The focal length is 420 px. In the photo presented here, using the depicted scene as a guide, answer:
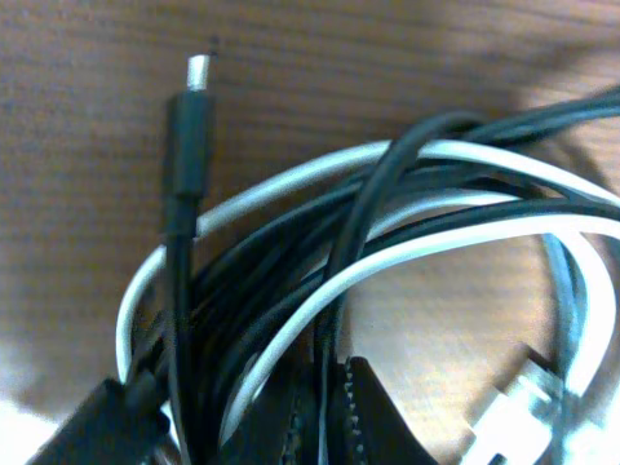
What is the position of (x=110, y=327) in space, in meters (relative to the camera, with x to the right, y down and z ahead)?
(-0.042, 0.020, 0.090)

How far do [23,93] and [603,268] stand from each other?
0.445ft

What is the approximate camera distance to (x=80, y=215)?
0.08 metres

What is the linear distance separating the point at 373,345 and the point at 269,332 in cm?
3.1

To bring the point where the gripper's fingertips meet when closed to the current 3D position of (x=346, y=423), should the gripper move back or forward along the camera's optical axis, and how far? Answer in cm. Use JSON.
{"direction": "back", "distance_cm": 2.5}

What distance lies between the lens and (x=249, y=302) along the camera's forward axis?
88 mm

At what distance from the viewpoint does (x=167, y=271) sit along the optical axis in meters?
0.08

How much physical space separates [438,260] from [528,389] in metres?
0.05

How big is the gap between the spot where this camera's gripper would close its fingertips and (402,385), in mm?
27

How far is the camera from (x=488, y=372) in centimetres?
11.3

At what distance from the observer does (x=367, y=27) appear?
88mm

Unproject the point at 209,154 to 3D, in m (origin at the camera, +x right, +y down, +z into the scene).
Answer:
(-0.020, -0.016, 0.085)

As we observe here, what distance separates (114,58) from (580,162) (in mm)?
112

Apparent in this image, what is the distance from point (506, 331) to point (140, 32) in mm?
112

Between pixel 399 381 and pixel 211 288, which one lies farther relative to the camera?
pixel 399 381

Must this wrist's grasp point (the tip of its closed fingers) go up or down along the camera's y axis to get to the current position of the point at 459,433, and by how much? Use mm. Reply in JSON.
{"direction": "down", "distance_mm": 23}

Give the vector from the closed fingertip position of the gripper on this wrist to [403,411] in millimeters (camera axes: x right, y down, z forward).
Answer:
(23, 14, 16)

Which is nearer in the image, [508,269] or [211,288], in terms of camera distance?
[211,288]

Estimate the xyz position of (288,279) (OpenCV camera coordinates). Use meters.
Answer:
(-0.004, 0.010, 0.089)

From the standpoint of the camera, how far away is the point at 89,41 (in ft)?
0.26

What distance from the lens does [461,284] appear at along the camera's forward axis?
0.346ft

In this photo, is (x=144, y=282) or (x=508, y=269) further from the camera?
(x=508, y=269)

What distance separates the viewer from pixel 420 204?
91mm

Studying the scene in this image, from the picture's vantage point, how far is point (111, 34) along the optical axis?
0.257 ft
